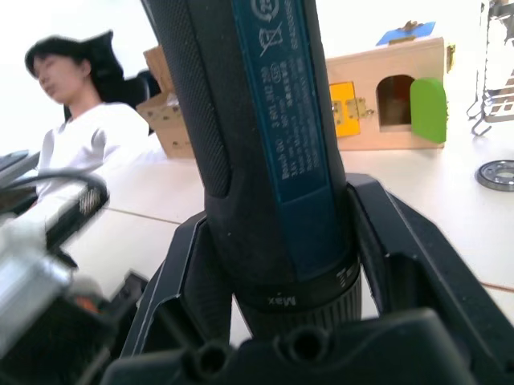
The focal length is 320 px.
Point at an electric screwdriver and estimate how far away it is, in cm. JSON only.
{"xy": [245, 59], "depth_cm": 5.9}
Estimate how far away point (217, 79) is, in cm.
6.2
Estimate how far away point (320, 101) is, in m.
0.066
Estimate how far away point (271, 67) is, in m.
0.061
